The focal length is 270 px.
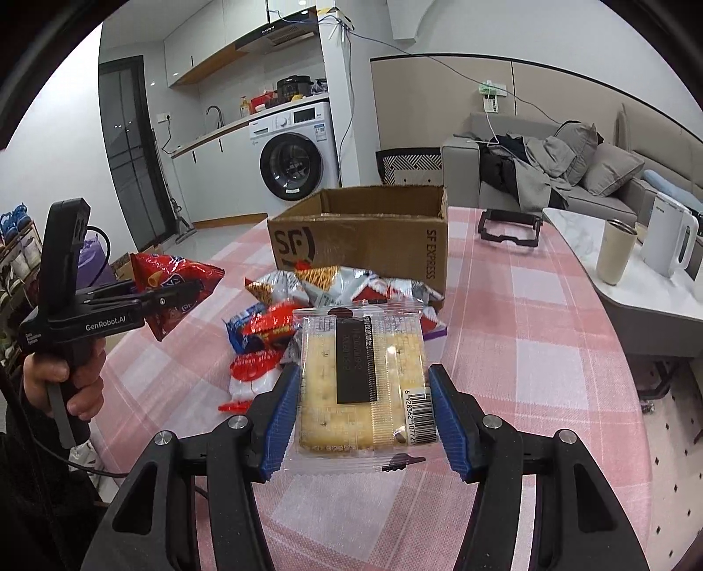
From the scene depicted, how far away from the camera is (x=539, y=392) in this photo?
0.660ft

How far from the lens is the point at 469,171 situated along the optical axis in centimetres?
128.2

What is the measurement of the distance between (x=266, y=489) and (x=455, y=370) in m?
0.198

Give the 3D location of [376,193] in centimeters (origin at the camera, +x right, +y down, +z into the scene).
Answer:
(2.0, -17.3, 39.8)

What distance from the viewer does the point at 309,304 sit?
24.5 cm

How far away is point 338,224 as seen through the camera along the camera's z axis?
26.8cm

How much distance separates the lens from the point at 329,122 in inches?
59.55

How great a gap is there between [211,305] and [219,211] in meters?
2.487

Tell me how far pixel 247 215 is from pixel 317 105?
124.4 cm

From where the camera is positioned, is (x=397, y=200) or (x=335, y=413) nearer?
(x=335, y=413)

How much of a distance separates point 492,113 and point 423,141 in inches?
25.55

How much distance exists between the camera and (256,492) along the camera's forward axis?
0.162 metres

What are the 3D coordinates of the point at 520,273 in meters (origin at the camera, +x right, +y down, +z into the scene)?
(0.232, -0.045, 0.352)

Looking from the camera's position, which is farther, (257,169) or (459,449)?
(257,169)

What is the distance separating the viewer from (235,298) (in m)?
0.382

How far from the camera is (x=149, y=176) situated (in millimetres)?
1949

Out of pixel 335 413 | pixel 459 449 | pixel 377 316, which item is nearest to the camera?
pixel 459 449
